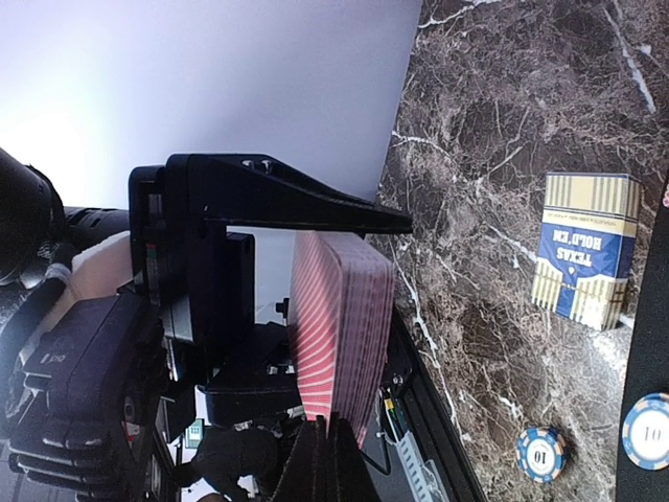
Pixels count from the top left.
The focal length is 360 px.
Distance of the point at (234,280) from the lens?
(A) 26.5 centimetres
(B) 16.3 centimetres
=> (B) 16.3 centimetres
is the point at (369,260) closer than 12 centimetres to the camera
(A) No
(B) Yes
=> (B) Yes
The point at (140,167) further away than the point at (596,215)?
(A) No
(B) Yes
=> (A) No
